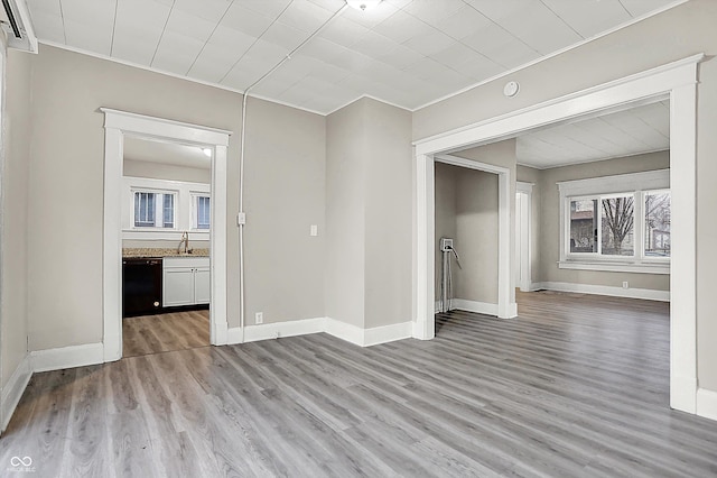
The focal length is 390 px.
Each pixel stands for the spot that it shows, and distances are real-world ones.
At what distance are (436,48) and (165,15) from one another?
2.04 meters

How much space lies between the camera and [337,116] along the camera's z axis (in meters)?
4.54

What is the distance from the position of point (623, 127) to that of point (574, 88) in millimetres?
3348

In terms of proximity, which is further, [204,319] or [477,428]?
[204,319]

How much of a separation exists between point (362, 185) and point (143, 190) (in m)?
4.61

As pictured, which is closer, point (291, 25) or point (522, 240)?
point (291, 25)

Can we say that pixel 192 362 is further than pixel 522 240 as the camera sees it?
No

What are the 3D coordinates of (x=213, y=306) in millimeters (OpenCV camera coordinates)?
(-1479, 691, 3943)

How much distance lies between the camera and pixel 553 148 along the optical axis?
6883 millimetres

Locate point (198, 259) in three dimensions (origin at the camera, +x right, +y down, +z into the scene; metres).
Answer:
(-2.57, 0.33, 6.24)

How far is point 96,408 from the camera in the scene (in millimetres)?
2461

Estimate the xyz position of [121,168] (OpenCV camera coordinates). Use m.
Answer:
(-2.14, -0.63, 3.49)

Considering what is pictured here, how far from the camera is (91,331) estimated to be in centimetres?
331

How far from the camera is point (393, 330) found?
4.28m

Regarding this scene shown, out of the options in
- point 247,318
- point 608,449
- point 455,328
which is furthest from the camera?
point 455,328

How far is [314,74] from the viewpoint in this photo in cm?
369

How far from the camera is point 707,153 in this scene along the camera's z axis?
7.80 ft

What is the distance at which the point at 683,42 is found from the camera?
8.16 ft

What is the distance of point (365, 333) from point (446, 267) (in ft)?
7.98

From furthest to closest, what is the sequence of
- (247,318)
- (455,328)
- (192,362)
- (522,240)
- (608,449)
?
(522,240) → (455,328) → (247,318) → (192,362) → (608,449)

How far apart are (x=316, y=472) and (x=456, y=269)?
4781 millimetres

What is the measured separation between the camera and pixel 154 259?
580 centimetres

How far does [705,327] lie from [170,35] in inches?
166
